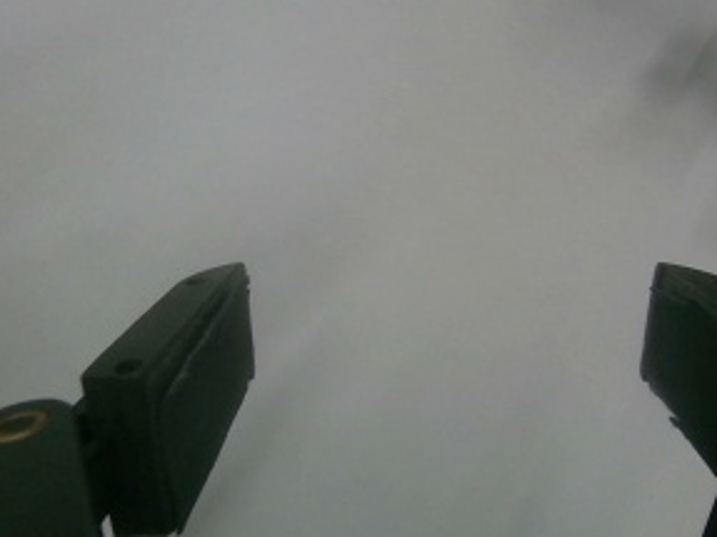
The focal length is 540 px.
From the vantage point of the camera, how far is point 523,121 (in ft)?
0.82

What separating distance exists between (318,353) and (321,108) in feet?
0.32

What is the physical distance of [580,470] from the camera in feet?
0.61

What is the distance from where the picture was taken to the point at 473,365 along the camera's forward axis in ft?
0.62

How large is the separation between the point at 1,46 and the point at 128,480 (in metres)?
0.17

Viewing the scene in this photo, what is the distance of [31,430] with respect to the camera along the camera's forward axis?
0.06 m

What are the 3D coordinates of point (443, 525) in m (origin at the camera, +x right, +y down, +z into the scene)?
(0.026, 0.079, 0.165)

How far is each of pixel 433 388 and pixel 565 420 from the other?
54 millimetres

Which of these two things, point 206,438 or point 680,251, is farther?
point 680,251

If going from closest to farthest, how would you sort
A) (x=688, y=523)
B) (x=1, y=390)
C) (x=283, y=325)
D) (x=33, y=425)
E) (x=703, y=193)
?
(x=33, y=425), (x=1, y=390), (x=283, y=325), (x=688, y=523), (x=703, y=193)

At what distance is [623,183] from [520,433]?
0.14 m

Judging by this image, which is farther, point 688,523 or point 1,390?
point 688,523

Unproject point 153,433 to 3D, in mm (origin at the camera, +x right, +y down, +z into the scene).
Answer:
(-24, 20, 66)

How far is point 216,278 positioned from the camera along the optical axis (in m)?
0.09

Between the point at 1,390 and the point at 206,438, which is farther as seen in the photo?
the point at 1,390

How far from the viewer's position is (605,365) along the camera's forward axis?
8.23 inches

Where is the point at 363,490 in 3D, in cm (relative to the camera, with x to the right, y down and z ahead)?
(0.2, 6.6, 16.1)

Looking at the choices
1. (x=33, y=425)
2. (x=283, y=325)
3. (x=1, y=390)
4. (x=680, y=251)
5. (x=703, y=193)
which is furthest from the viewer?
(x=703, y=193)

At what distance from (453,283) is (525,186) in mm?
65

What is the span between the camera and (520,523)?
0.17 m

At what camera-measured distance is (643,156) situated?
0.27 m

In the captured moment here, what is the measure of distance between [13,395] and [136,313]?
0.115 ft

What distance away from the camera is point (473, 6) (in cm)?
27.0
